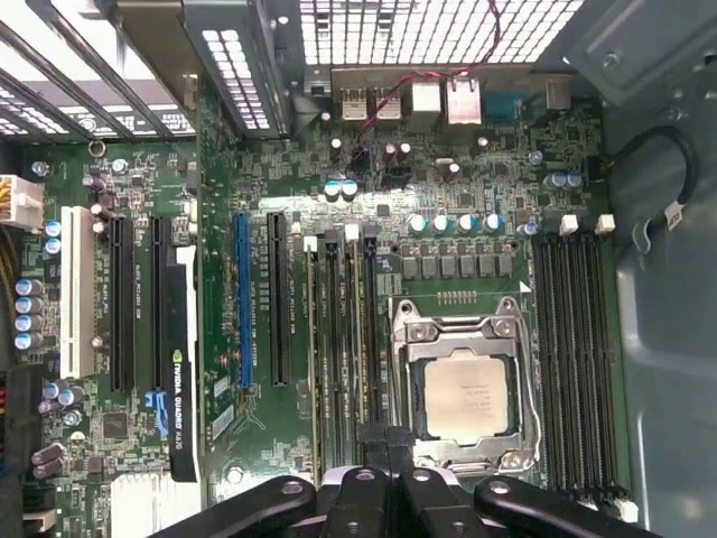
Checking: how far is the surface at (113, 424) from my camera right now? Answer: Its depth is about 22.7 centimeters.
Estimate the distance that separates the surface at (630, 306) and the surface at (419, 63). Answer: Roughly 17.2 centimeters in a straight line.
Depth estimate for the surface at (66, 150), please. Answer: Depth: 23.7 centimeters.
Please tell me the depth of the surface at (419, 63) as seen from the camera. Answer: Depth: 21.0 centimeters.
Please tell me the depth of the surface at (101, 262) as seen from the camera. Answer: About 23.3 centimeters.
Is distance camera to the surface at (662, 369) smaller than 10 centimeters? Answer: No.
